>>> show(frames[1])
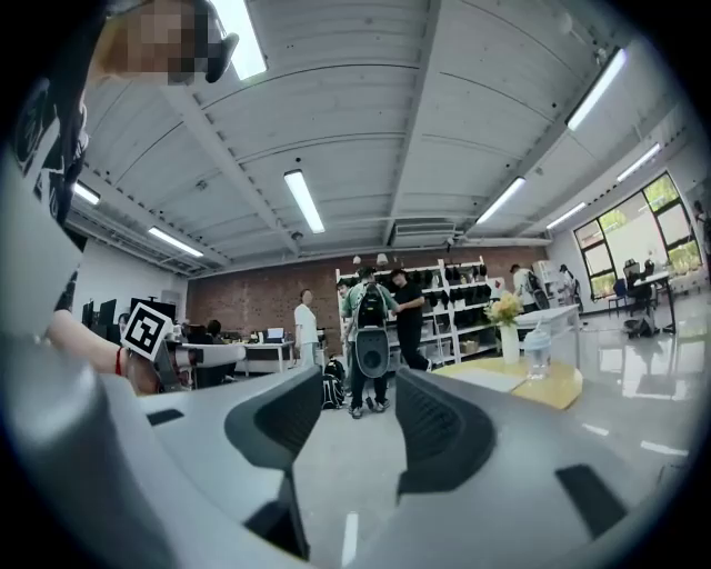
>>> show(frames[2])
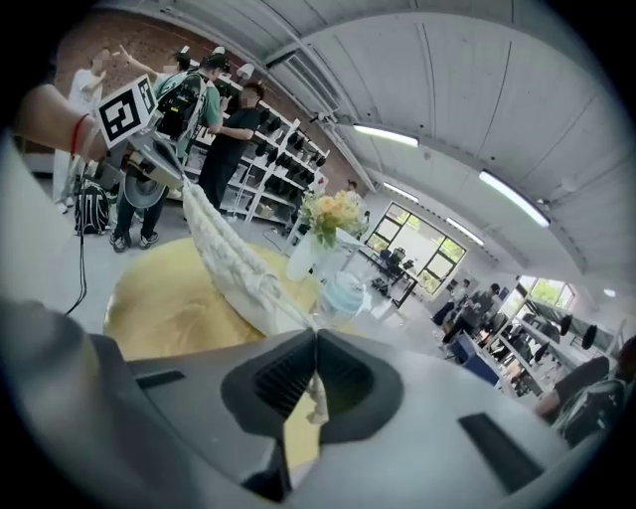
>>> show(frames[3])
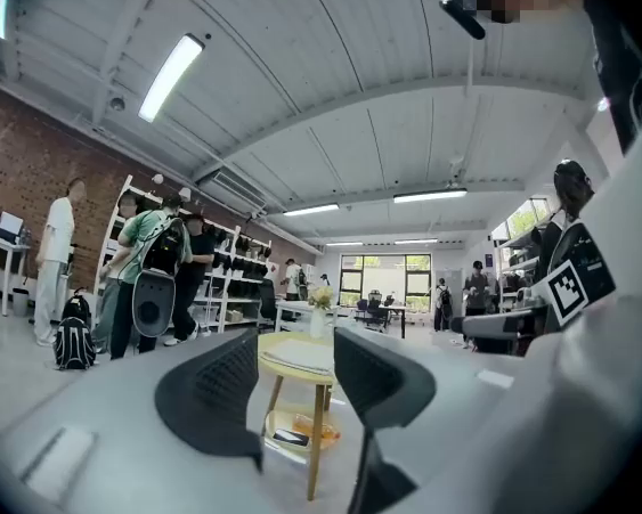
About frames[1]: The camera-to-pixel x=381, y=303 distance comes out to 5 feet.
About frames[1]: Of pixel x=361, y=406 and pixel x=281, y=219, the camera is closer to pixel x=361, y=406.
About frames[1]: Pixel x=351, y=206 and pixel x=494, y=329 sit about 12 feet from each other.
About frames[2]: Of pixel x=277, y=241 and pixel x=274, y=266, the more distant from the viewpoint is pixel x=277, y=241.
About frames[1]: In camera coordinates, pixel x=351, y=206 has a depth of 9 feet.
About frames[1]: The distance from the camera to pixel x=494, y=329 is 9 feet.
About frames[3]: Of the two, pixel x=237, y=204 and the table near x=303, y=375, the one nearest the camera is the table near x=303, y=375.
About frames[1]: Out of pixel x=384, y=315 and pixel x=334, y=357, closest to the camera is pixel x=384, y=315.
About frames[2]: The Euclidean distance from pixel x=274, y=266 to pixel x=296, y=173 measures 9 feet.
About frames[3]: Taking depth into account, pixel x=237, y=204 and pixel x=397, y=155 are 10 feet apart.
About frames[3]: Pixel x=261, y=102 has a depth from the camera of 5 feet.
